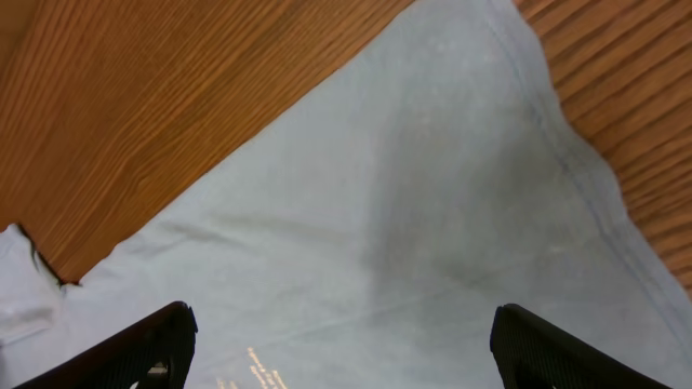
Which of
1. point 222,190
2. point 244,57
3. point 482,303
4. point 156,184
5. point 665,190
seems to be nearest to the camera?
point 665,190

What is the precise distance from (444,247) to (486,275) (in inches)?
1.06

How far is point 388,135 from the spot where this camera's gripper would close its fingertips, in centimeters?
13.2

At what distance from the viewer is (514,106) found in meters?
0.178

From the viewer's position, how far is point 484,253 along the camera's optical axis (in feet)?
0.645

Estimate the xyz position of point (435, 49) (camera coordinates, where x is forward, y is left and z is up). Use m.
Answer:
(0.187, -0.049, 0.077)

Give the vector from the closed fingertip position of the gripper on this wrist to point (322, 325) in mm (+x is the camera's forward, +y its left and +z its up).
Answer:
(150, 14, -58)

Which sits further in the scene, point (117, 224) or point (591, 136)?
point (117, 224)

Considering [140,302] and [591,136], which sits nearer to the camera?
[591,136]

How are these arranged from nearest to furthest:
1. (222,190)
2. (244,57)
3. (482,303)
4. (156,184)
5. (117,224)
1. (482,303)
2. (244,57)
3. (222,190)
4. (156,184)
5. (117,224)

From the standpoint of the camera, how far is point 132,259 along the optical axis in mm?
302

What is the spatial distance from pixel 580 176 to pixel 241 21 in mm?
217

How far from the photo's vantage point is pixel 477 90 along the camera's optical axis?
18.3 cm

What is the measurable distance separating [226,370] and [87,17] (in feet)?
0.992

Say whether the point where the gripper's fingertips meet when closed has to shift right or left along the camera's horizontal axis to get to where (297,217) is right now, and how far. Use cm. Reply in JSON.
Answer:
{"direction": "left", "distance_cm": 3.0}

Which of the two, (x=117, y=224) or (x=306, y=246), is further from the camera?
(x=117, y=224)

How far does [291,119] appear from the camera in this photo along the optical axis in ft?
0.738

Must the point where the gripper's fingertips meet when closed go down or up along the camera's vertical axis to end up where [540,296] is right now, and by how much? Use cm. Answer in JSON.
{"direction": "down", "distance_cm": 2.2}

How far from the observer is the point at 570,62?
166mm

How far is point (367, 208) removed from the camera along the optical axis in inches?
8.54

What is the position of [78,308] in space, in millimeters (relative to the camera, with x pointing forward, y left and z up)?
(345, 263, -115)

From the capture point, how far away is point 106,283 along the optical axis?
12.66 inches

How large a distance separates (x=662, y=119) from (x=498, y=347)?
5.64 inches

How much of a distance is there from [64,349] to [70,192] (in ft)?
0.588

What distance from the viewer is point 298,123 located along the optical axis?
0.223 meters

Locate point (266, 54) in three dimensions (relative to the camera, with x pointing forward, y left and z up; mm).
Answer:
(223, 49, 88)
